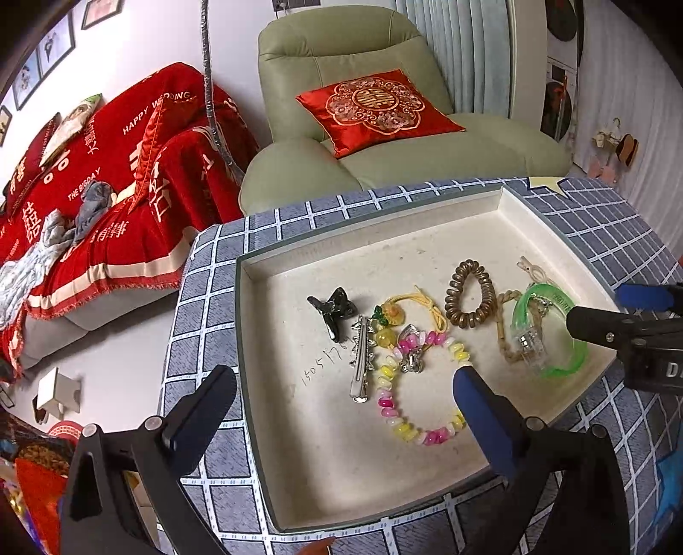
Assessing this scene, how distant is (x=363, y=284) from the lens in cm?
21.9

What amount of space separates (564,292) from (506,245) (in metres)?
0.08

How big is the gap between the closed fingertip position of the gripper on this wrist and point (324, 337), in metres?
0.06

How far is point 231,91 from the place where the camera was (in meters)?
0.98

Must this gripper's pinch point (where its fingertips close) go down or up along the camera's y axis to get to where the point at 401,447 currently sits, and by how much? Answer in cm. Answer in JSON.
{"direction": "down", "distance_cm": 5.9}

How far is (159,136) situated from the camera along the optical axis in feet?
1.81

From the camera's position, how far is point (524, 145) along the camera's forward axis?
1.829ft

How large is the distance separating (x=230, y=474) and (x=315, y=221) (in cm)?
26.1

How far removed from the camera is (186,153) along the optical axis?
20.35 inches

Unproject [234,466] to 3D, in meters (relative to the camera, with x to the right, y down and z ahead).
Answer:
(-0.075, 0.119, 0.139)

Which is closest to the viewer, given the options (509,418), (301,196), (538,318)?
(509,418)

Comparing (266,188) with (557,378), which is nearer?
(557,378)

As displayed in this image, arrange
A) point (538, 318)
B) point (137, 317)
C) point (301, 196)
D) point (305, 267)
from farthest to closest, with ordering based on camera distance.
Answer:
point (137, 317), point (301, 196), point (305, 267), point (538, 318)

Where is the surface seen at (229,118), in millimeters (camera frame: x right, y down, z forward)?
(-518, -784, 918)

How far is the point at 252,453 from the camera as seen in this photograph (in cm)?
11.6

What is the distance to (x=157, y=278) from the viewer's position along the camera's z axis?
0.69m

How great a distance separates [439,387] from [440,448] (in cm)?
4.1

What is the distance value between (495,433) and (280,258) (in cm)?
21.0

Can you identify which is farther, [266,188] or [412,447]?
[266,188]

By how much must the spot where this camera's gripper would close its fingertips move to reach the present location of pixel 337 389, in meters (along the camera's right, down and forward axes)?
(-0.004, 0.030, 0.035)

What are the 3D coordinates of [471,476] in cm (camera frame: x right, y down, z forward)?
(7.7, 11.2, 11.7)

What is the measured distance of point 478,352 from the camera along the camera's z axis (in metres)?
0.17

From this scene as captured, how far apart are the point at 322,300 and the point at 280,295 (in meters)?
0.04

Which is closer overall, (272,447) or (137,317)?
(272,447)

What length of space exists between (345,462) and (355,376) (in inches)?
2.25

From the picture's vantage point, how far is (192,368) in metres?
0.18

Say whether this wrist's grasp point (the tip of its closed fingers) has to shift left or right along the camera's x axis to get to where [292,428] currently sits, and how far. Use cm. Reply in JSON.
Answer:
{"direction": "left", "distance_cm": 3.3}
